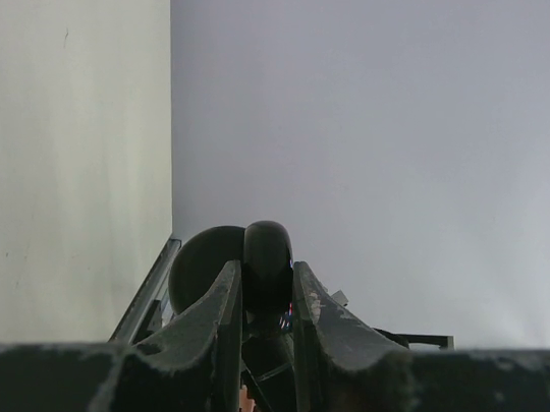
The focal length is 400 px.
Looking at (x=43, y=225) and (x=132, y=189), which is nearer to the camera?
(x=43, y=225)

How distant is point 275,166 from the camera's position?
0.775m

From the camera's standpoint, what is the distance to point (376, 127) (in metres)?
0.753

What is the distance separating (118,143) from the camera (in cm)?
44.0

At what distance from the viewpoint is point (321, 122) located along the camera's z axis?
750mm

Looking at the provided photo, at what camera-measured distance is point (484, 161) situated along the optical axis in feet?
2.537

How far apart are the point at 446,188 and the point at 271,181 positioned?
0.348 metres

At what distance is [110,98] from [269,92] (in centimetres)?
37.6

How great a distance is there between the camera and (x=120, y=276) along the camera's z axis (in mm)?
475

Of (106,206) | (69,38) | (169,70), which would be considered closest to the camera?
(69,38)

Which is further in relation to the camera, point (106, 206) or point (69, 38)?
point (106, 206)

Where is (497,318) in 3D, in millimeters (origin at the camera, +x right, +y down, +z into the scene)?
(501, 255, 882)

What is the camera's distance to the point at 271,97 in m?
0.736

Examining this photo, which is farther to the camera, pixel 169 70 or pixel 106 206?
pixel 169 70

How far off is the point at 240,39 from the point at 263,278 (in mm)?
652

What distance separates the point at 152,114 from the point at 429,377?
59.0 centimetres

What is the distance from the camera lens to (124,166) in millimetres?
465

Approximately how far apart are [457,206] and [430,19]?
1.165ft

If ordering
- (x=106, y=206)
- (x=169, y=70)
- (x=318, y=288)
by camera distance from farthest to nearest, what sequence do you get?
(x=169, y=70) > (x=106, y=206) > (x=318, y=288)

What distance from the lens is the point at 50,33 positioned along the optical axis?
284 millimetres

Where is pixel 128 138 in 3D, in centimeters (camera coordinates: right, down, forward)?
(-17.5, -8.1, 47.6)

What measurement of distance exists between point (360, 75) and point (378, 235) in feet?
1.042

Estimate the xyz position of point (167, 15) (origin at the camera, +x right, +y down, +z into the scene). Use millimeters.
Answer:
(-170, -301, 629)
